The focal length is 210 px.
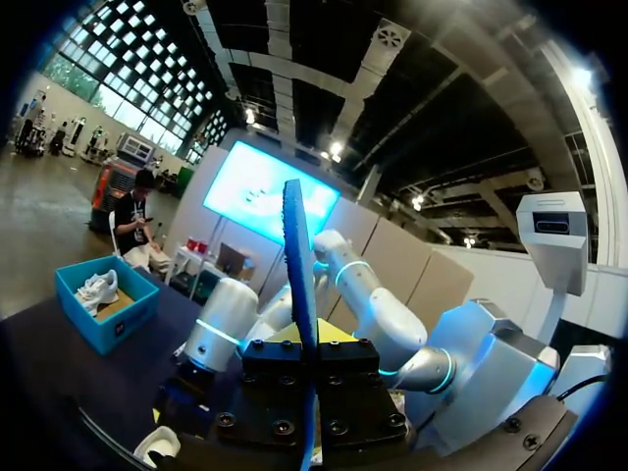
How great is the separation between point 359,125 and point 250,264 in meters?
5.250

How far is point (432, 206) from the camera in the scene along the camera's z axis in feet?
21.260

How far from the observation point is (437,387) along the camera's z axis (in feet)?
1.102

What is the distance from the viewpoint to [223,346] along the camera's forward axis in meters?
0.323

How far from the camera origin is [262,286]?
2.159 m

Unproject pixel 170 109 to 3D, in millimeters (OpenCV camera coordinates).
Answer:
(-4896, -4511, 4814)

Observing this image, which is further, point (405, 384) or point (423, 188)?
point (423, 188)

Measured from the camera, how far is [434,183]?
18.369 ft

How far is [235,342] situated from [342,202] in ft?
6.291

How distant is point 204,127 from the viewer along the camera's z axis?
6.314 meters

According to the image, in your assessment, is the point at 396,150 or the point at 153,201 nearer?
the point at 153,201

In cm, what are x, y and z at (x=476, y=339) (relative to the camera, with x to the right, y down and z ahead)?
(38.4, 23.1, 33.0)

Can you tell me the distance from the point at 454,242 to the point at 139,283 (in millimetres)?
8698

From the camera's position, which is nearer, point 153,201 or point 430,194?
point 153,201

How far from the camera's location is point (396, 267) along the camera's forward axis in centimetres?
215.1

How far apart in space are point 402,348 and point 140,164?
3.450 metres

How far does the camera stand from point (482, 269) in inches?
81.37

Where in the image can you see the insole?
(296, 255)
